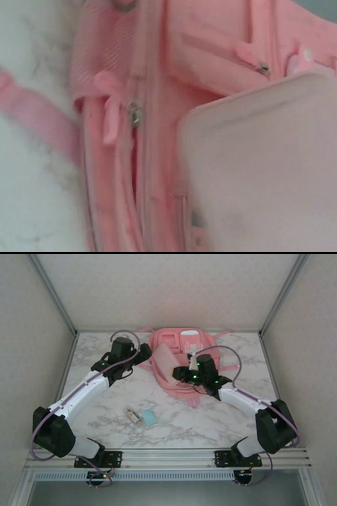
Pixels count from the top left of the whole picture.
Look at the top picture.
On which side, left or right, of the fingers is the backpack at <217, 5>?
I'd say right.

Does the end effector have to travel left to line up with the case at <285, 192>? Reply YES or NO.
NO

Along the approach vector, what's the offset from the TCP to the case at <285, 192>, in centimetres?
Still 9.7 centimetres.

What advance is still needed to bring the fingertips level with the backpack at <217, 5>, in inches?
Approximately 10.6 inches.

